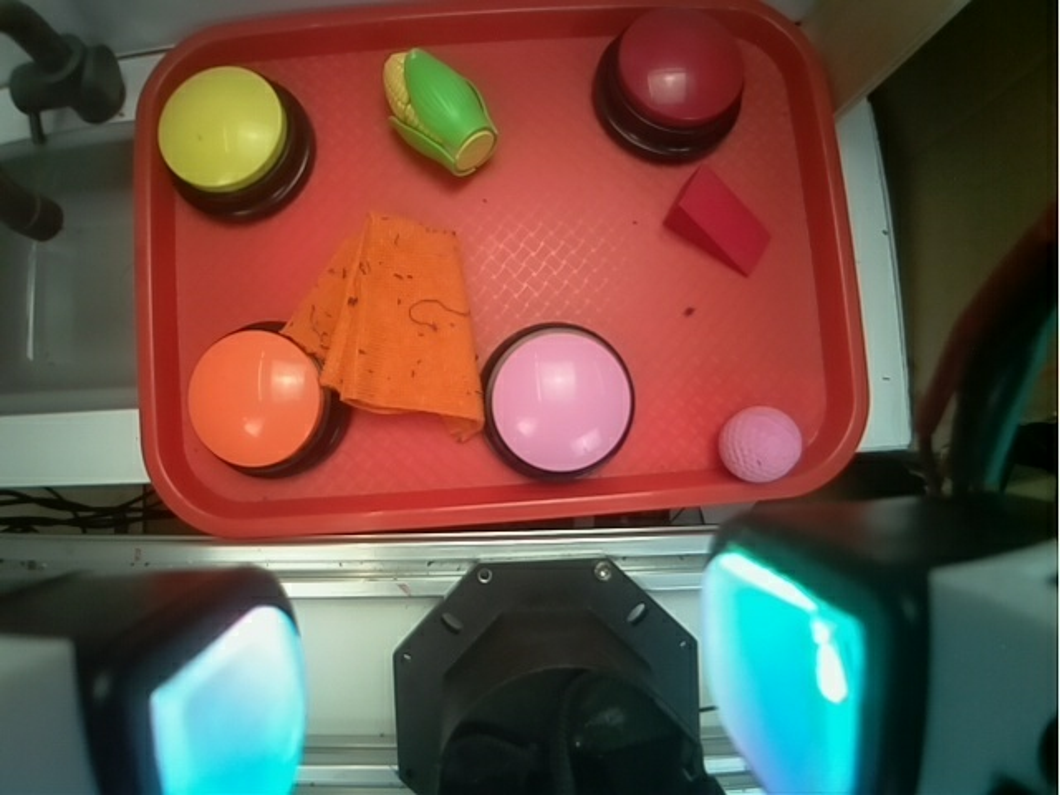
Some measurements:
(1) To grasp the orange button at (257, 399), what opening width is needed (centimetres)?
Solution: approx. 6.8 centimetres
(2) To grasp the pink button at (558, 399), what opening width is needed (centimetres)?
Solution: approx. 7.3 centimetres
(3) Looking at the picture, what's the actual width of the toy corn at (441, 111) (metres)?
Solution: approx. 0.042 metres
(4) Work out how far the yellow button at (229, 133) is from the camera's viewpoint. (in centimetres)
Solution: approx. 27.0 centimetres
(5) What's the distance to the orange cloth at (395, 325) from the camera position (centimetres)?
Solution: approx. 27.9 centimetres
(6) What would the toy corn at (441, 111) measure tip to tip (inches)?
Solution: approx. 2.8 inches
